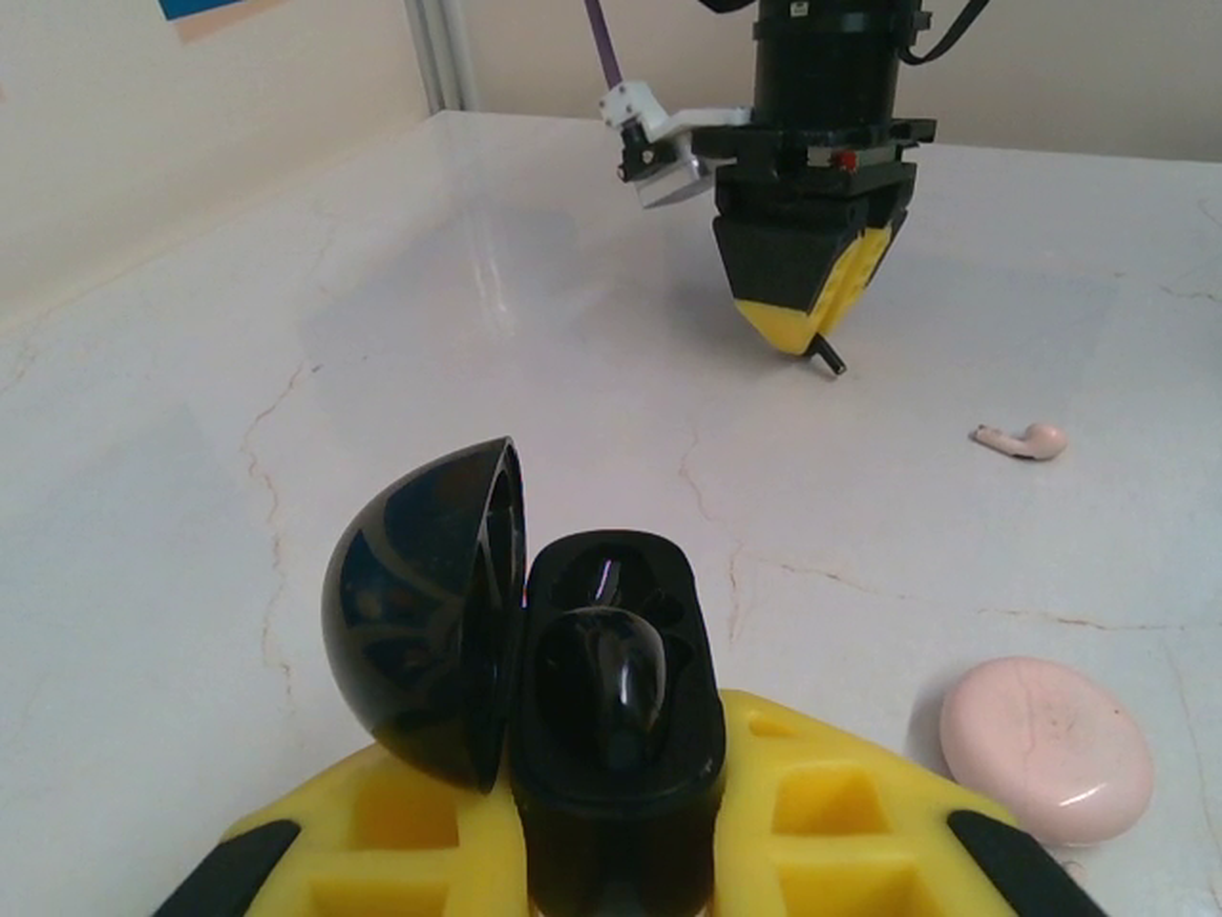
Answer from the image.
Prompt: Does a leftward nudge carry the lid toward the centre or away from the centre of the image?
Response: away from the centre

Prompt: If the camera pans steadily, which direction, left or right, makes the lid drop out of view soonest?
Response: right

